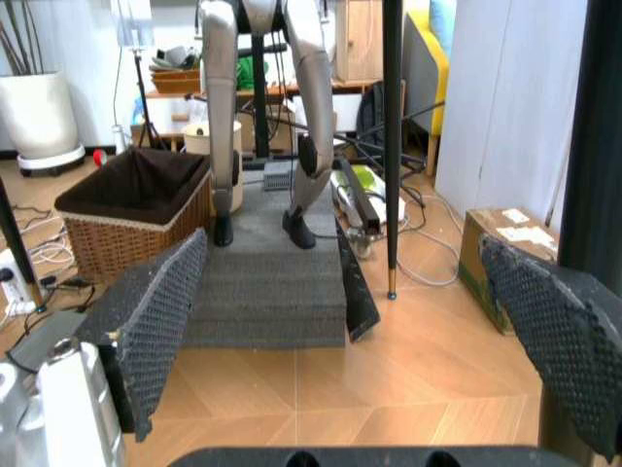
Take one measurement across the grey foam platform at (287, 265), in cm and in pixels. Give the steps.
Real span ≈ 45.4 cm
Edges: (210, 264), (340, 267)
Apparent span = √((340 − 210)² + (267 − 264)²) = 130 px
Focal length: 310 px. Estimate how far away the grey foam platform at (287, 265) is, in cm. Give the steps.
Depth = focal length × real span ÷ apparent span = 310 × 45.4 ÷ 130 = 108.3 cm
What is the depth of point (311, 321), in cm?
94.8
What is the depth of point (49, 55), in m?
2.343
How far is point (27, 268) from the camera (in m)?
1.047
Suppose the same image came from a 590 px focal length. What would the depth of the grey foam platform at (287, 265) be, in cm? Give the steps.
Depth = focal length × real span ÷ apparent span = 590 × 45.4 ÷ 130 = 206.0 cm
